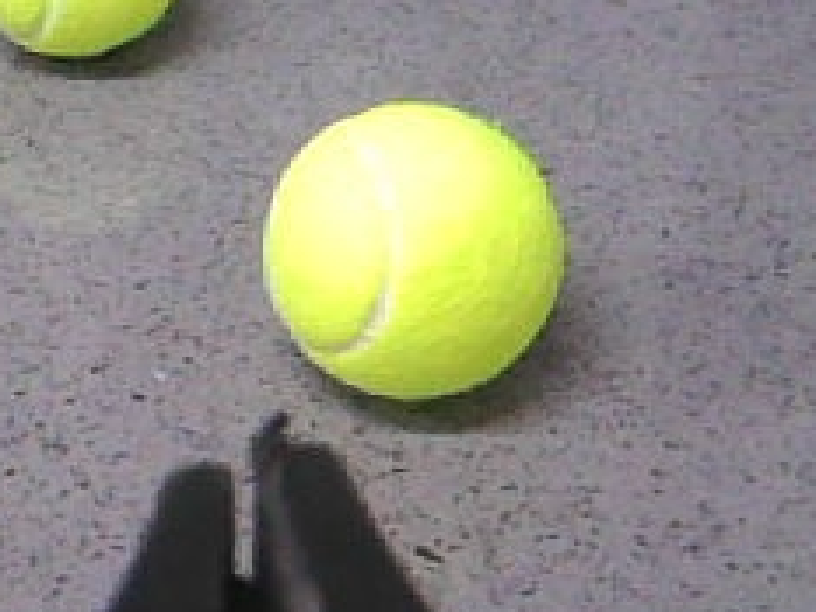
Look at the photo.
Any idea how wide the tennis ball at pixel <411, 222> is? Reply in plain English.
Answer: To fit around the tennis ball at pixel <411, 222>, the fingers should spread 6.6 cm.
